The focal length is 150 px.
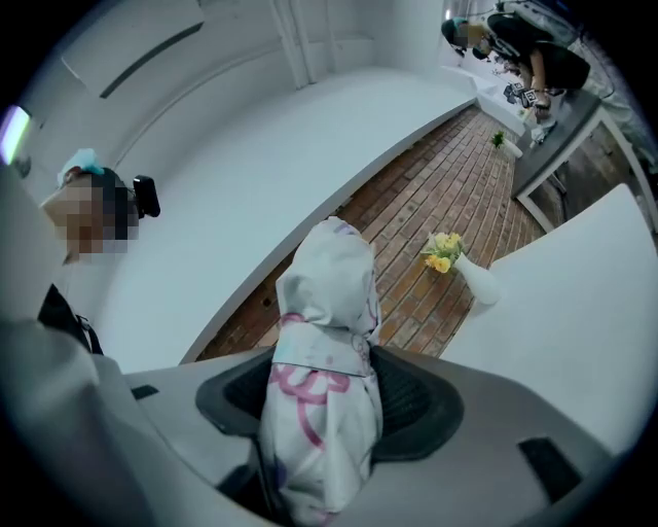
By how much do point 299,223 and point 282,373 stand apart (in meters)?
0.488

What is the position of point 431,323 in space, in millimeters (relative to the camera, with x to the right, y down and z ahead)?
(366, 205, 484)

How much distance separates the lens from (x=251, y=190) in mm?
594

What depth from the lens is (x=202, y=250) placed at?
1.771 feet

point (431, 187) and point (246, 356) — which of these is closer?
point (246, 356)

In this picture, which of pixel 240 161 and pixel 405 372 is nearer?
pixel 405 372

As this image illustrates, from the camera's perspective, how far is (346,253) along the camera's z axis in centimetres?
10.2

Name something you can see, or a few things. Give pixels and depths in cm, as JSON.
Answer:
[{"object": "folded umbrella", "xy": [322, 377], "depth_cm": 7.5}, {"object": "brick wall", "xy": [431, 211], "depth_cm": 61.0}]

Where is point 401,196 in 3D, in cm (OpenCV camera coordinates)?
(33.4, -32.9, 65.1)

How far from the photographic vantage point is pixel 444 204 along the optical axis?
61.2 centimetres

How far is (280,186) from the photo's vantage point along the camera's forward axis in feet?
1.884

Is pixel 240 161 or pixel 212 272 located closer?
pixel 212 272

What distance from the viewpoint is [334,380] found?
7.4 cm

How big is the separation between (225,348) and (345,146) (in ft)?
3.417

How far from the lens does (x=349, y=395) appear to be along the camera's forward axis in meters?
0.070

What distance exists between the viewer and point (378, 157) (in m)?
0.573

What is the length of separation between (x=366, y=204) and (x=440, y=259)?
400mm

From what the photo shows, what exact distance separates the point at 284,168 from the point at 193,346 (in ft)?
2.717
